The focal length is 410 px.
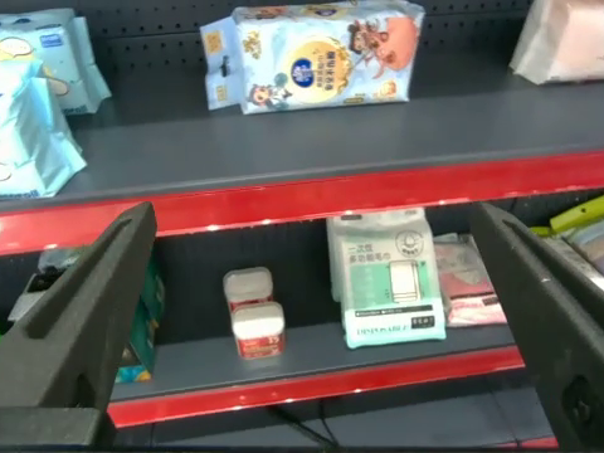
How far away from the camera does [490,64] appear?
0.618m

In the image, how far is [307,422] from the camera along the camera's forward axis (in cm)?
100.5

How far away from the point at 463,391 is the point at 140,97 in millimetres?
1025

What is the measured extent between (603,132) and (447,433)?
2.700ft

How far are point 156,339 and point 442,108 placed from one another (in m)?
0.620

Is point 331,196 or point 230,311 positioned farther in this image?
point 230,311

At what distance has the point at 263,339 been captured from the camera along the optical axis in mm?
692

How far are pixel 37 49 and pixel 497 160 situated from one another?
51.2 cm

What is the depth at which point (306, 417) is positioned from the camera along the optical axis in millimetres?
1017

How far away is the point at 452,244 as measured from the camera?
2.963 ft

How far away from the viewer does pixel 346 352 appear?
2.404 ft

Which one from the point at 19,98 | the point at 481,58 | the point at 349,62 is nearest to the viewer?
the point at 19,98

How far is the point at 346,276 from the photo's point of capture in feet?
2.450

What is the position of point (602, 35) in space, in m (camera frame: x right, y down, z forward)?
(0.361, -0.230, 0.516)

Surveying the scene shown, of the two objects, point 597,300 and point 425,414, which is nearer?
point 597,300

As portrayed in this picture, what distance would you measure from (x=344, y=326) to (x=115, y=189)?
0.508m

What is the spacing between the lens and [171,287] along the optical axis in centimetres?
84.7

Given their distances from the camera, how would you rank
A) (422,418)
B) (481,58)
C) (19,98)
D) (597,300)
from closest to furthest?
(597,300), (19,98), (481,58), (422,418)

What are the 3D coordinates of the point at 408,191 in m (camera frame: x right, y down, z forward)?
(0.104, -0.034, 0.412)

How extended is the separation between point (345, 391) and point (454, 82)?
529 mm

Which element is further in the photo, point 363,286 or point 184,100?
point 363,286

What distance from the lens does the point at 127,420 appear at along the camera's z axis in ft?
2.223

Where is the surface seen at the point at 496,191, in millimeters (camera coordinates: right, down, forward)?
(197, -35, 428)
